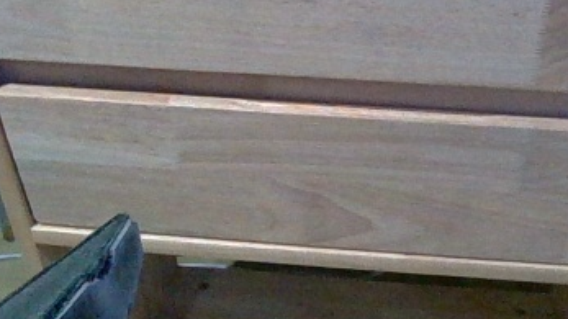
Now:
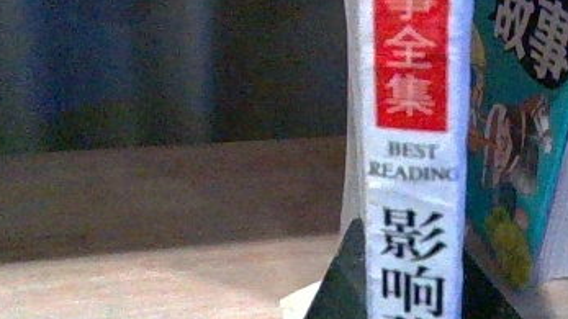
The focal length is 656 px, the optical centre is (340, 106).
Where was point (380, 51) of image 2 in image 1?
out of view
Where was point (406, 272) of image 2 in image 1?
moved
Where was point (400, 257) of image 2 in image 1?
moved
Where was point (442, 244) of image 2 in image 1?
moved
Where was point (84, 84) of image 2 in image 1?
out of view
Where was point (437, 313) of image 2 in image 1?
moved
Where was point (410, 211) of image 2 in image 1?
moved
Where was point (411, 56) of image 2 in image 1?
out of view
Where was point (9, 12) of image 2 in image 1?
out of view
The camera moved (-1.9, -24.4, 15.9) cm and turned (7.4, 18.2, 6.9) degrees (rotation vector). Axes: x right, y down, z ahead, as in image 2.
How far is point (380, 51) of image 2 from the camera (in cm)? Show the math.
Same point in image 1: out of view, so can't triangulate
Estimated depth ≈ 6.3 cm
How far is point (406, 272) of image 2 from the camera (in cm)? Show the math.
Same point in image 1: it moved, so can't triangulate
Estimated depth ≈ 6.6 cm
